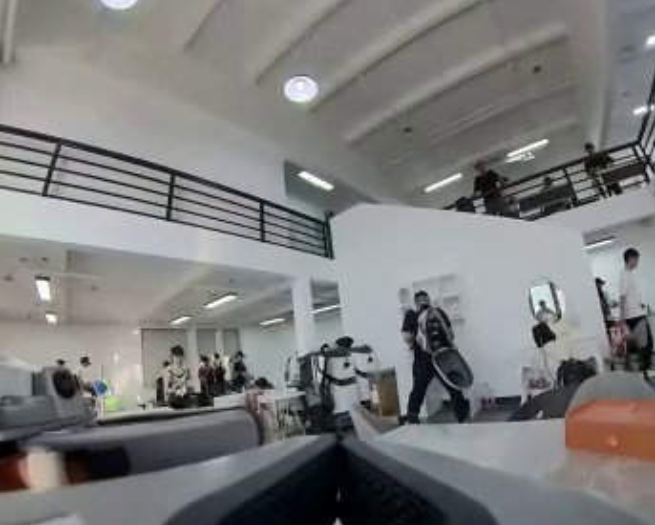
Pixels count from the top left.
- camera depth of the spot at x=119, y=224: 2.9 m
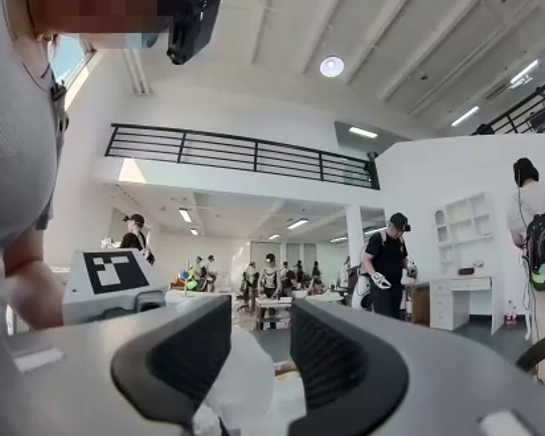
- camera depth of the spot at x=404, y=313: 2.9 m
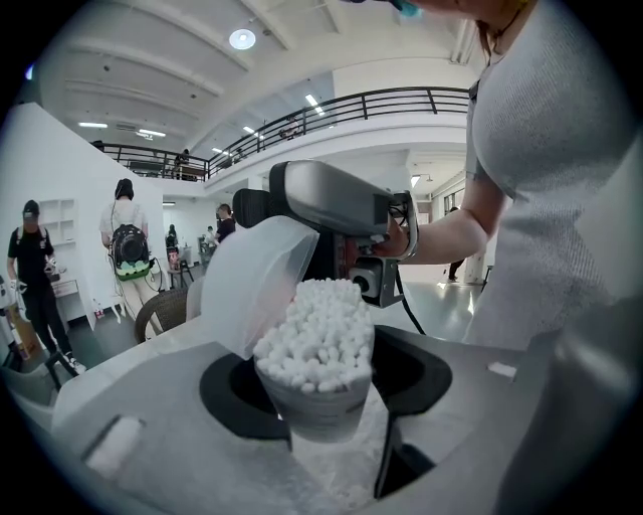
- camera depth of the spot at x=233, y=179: 3.4 m
